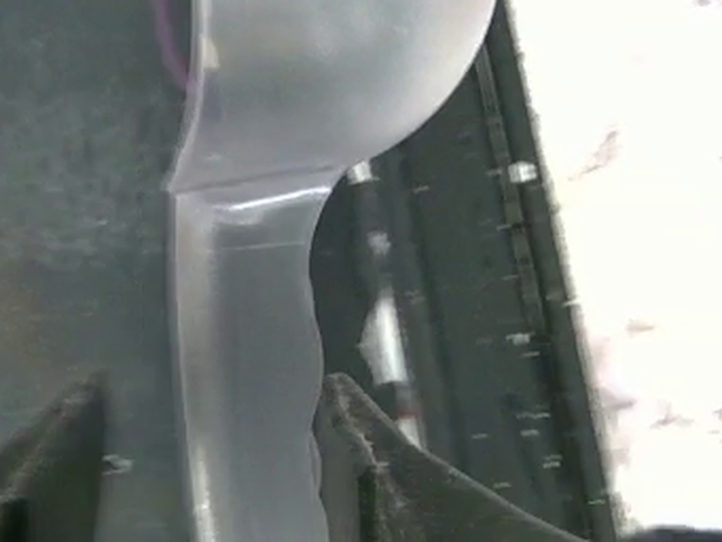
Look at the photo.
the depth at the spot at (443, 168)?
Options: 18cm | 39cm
39cm

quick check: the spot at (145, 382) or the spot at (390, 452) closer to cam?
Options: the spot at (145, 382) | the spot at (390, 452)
the spot at (390, 452)

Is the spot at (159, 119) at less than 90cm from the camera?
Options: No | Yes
Yes

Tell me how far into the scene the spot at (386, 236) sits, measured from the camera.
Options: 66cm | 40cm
40cm

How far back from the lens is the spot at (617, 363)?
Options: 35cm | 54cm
35cm

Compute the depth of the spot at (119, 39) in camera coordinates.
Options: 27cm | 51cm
51cm

